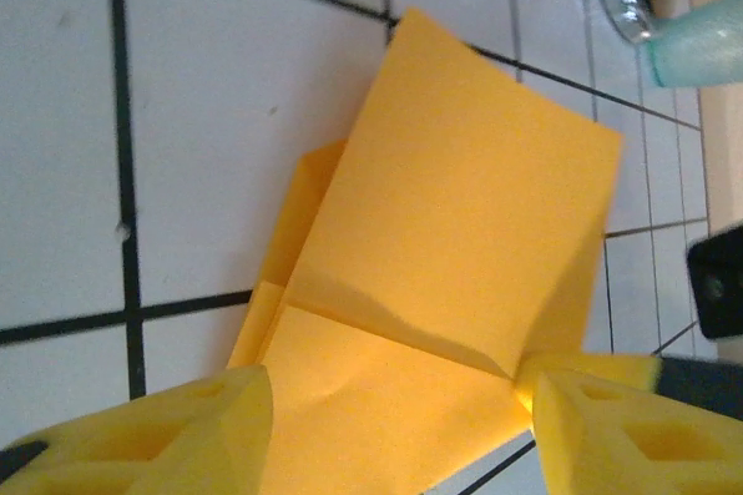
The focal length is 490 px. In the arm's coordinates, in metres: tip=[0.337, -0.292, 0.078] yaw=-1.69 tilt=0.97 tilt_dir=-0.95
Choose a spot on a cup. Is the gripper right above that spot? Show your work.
Cup: pixel (727, 28)
Where the gripper would land: (224, 352)
Gap right in the picture ≈ 0.367 m
Gap up in the picture ≈ 0.213 m
Picture right, in the arm's axes = (cos(yaw), sin(yaw)) = (cos(-1.69), sin(-1.69)) = (-0.119, -0.993)
Picture up, in the arm's axes = (-sin(yaw), cos(yaw)) = (0.993, -0.119)
Move = gap right × picture right + gap up × picture up = 0.367 × (-0.119, -0.993) + 0.213 × (0.993, -0.119) = (0.168, -0.390) m
Target = tip + move = (0.337, -0.292) + (0.168, -0.390) = (0.505, -0.682) m
Length of the move = √(0.168² + (-0.390)²) = 0.425 m
Lined up (within 0.02 m)? 0.425 ≥ 0.02, so no
